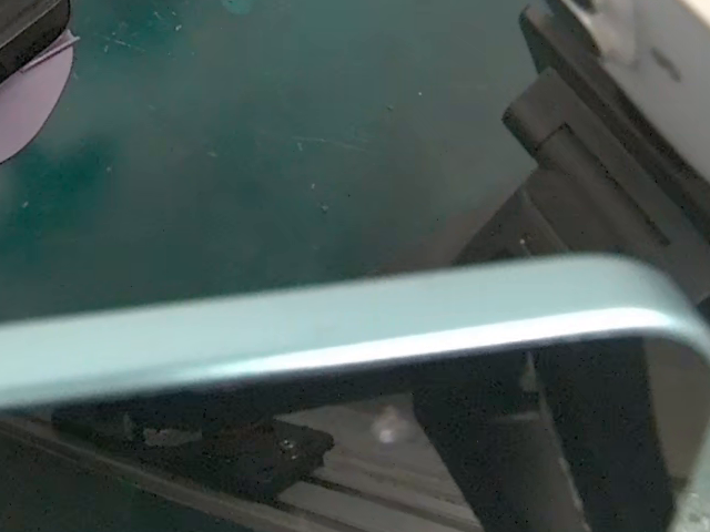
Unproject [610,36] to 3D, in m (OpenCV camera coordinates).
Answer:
(0.034, -0.030, 0.106)

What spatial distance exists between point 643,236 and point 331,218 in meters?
0.129

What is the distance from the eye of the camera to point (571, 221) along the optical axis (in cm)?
15.3

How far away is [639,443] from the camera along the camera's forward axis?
68mm

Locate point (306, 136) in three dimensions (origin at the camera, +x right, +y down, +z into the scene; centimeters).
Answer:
(-1.9, -4.5, 26.7)

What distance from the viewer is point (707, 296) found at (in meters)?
0.140

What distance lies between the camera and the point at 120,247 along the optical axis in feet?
0.797

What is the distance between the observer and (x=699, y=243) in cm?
13.7

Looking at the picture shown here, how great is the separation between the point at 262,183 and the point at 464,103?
8.1 cm

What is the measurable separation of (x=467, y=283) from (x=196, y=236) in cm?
19.9

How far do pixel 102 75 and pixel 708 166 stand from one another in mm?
216

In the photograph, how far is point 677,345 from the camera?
61 millimetres

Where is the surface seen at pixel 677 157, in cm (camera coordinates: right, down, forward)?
(5.3, -1.8, 13.2)

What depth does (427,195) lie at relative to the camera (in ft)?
0.866

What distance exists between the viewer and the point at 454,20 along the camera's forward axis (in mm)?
293

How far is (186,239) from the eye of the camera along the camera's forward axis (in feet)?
0.811
